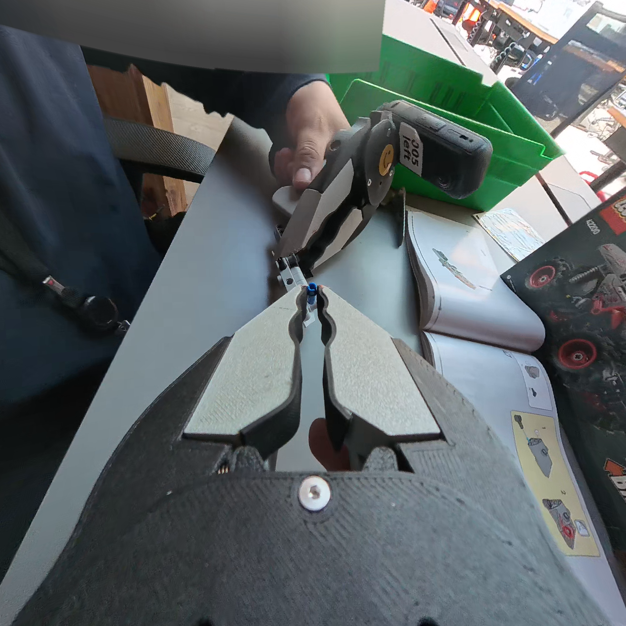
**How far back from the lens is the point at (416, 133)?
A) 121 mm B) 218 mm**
B

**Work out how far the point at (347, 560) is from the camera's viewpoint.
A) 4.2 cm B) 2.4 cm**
A

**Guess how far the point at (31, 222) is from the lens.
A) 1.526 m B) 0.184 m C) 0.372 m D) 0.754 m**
B

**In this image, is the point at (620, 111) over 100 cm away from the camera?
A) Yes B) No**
A

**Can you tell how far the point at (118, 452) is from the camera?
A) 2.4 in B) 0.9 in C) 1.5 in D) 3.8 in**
A

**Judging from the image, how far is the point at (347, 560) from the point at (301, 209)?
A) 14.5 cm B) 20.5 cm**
B

